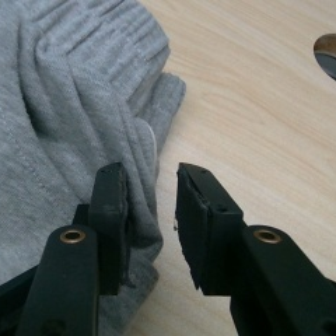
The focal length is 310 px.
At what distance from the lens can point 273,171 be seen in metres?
0.165

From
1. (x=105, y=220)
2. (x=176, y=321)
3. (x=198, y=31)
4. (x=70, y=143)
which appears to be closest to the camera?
(x=105, y=220)

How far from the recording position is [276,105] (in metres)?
0.186

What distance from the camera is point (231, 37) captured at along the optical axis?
204 millimetres

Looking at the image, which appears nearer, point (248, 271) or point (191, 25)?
point (248, 271)

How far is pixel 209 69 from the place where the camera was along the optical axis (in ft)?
0.612

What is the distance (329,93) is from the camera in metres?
0.202

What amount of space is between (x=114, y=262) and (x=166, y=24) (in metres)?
0.170

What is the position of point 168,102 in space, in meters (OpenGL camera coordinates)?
(0.000, 0.027, -0.126)

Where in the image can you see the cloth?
(140, 189)

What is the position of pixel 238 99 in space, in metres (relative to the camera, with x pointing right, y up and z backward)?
(0.039, 0.039, -0.181)

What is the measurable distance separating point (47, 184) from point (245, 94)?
0.441ft

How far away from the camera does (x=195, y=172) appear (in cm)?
9.6

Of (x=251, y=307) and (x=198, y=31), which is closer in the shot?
(x=251, y=307)

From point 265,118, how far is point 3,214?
14.6 cm

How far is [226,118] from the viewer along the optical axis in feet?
0.567

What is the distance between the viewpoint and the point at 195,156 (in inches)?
6.18

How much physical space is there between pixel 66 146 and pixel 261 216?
9.9 centimetres
